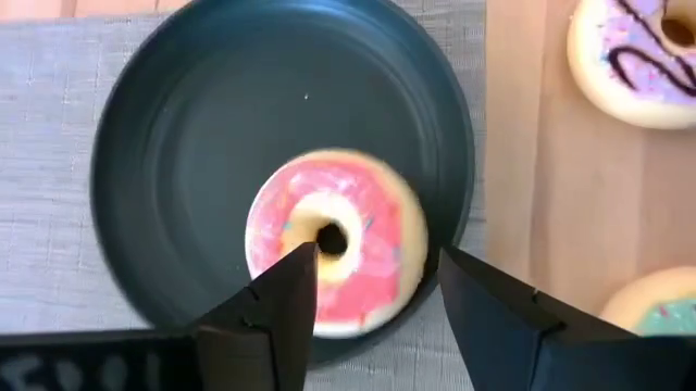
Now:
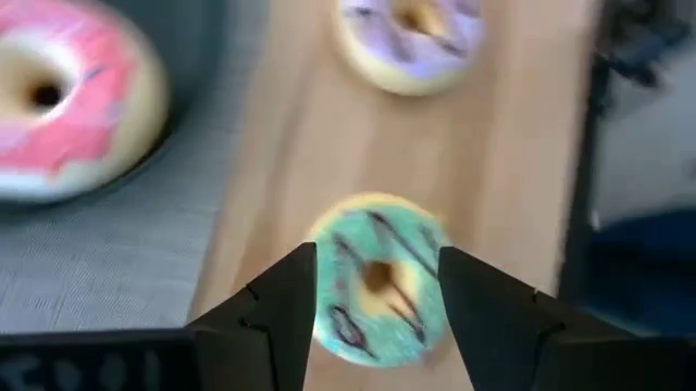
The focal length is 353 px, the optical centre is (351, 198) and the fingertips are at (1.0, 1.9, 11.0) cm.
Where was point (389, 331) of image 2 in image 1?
out of view
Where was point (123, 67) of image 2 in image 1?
[390, 211]
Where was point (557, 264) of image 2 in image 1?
out of view
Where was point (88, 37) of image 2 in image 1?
[358, 188]
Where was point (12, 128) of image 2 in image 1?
[327, 288]
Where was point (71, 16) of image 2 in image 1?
[341, 173]
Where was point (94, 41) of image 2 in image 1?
[362, 191]
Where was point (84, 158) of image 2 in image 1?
[381, 304]
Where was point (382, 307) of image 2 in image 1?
out of view
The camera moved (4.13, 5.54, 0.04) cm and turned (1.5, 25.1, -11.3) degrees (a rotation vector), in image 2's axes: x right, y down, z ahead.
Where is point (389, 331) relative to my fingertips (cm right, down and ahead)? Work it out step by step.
Match in image 1: out of view, so can't triangulate
Estimated depth ~ 15.9 cm
Right of the camera = (x - centre x) * depth / focal length = (389 - 351) * 15.9 / 353 = 1.7 cm
Down from the camera = (y - centre y) * depth / focal length = (331 - 198) * 15.9 / 353 = 6.0 cm
From the fingertips = (right, down, depth) - fingertips = (1.7, 6.0, 15.9) - (1.0, 1.9, 11.0) = (0.7, 4.1, 4.9) cm
Would closing now pinch that exact spot? no
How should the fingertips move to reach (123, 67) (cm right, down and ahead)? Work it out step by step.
Match in image 1: (390, 211)
Lens distortion: small
Without the rotation = (390, 211) rotated by (-1.5, -25.1, 11.3) degrees = (227, 213)
Disparity in y = 213 - 67 = 146 px
Pixels from centre = 213 - 198 = 15 px
Depth = (focal length * move down - pixels from centre * move ahead) / disparity = (353 * 5.54 - 15 * 0.04) / 146 = (1955.62 - 0.6) / 146 = 1955.02 / 146 = 13.4 cm
Right of the camera = (x - centre x) * depth / focal length = (123 - 351) * 13.4 / 353 = -8.7 cm
Down from the camera = (y - centre y) * depth / focal length = (67 - 198) * 13.4 / 353 = -5.0 cm
From the fingertips = (right, down, depth) - fingertips = (-8.7, -5.0, 13.4) - (1.0, 1.9, 11.0) = (-9.7, -6.9, 2.4) cm
Would closing now pinch that exact spot? no
